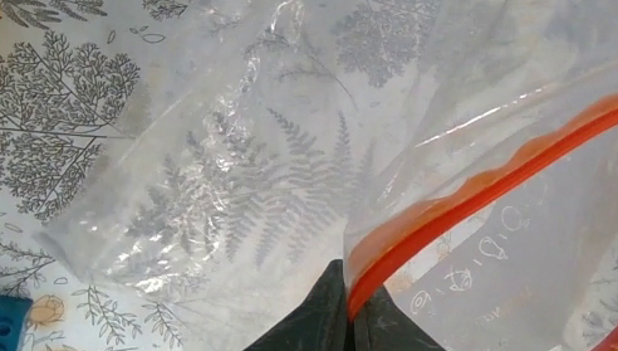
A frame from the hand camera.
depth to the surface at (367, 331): 9 centimetres
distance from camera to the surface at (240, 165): 32 centimetres
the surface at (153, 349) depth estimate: 34 centimetres
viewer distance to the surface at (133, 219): 32 centimetres
